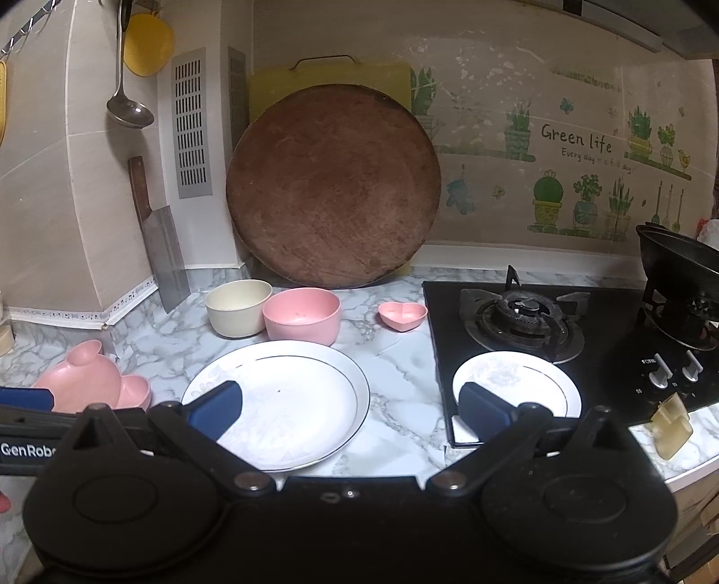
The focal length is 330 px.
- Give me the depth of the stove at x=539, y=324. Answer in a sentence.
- From where the picture was taken, the stove at x=539, y=324 is about 423 mm away.
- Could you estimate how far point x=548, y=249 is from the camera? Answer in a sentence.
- From the viewpoint of this photo, point x=548, y=249 is 687 mm away.
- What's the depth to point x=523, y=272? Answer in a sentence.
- Along the camera's viewing axis, point x=523, y=272 is 703 mm out.
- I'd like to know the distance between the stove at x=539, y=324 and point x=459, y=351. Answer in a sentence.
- The actual distance between the stove at x=539, y=324 and point x=459, y=351 is close to 127 mm.
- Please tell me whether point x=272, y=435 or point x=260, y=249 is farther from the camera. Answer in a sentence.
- Of point x=272, y=435 and point x=260, y=249, the camera is farther from point x=260, y=249.
